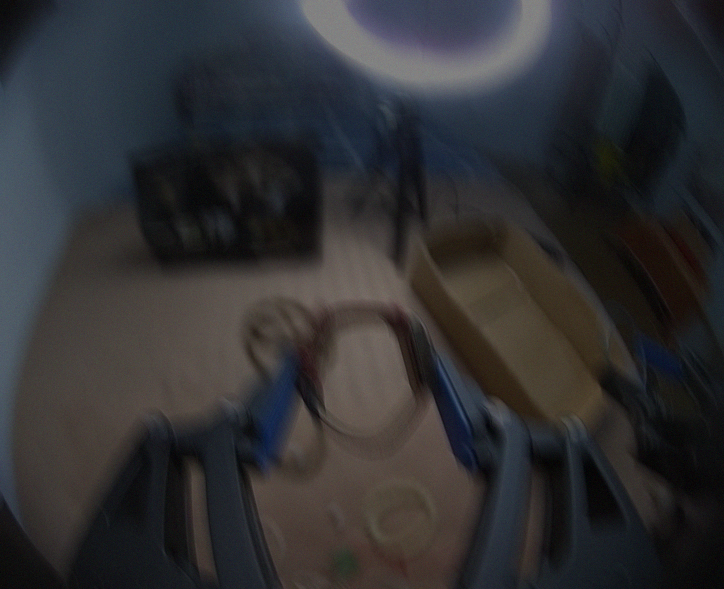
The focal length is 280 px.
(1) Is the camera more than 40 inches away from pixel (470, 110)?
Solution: yes
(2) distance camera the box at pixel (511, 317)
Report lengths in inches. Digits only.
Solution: 12.4
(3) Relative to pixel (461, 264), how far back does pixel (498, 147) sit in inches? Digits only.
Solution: 51.2
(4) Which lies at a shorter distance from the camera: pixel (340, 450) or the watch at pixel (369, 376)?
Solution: pixel (340, 450)
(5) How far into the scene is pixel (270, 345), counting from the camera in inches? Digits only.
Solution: 10.3
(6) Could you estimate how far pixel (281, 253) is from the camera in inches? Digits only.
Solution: 12.8
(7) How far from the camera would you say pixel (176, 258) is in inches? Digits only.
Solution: 11.8
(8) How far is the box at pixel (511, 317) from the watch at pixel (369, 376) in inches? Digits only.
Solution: 7.7
